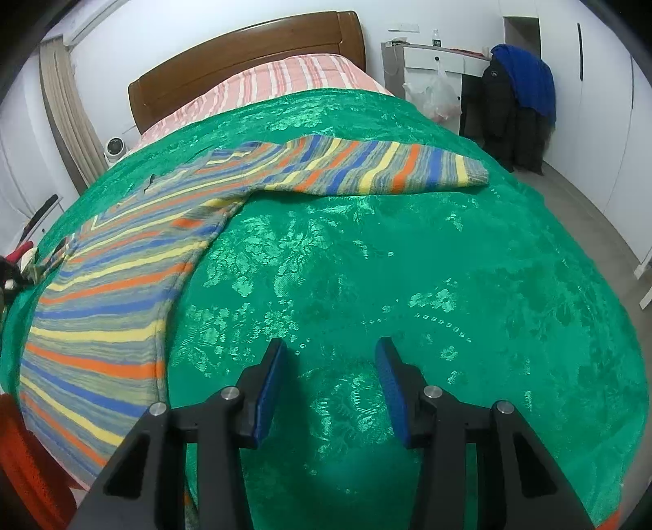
1. Find the green bedspread. Give the pixel, then the depth in centimetres.
x=367, y=253, 17.0cm
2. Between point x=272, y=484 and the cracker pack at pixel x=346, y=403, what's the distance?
not found
3. I'm wondering how far point x=463, y=104 is from the pink striped sheet at pixel x=285, y=78.
roughly 111.7cm
4. Between point x=268, y=224 and point x=241, y=481, what's the distance?
roughly 19.4cm
5. Find the plastic bag and give the pixel.
x=436, y=98
